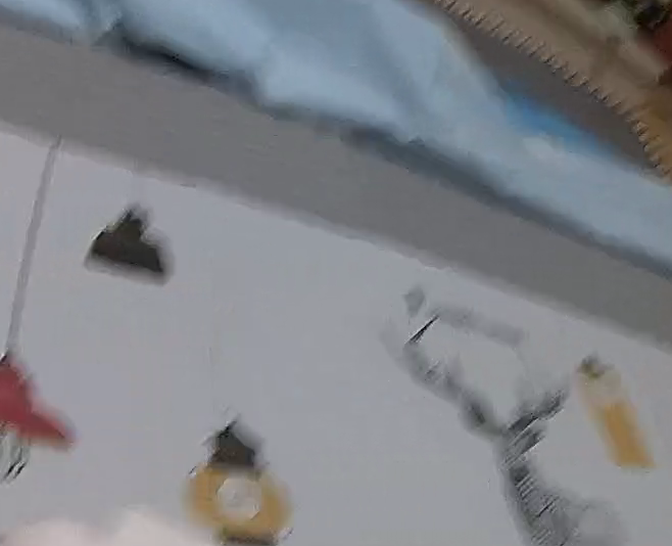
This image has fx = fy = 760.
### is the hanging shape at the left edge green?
No, it's red.

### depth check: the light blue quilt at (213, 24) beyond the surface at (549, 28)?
no

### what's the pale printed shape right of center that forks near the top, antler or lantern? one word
Antler

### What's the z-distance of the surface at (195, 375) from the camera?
Its depth is about 44.9 centimeters.

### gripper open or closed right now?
Can't tell, no gripper jaws are clearly visible in this view.

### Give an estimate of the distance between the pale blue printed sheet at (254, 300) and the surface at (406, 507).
approx 17.6 centimeters

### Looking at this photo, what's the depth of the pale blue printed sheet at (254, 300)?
The camera is 52.6 centimeters from the pale blue printed sheet at (254, 300).

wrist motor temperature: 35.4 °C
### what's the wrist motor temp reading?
35.4 °C

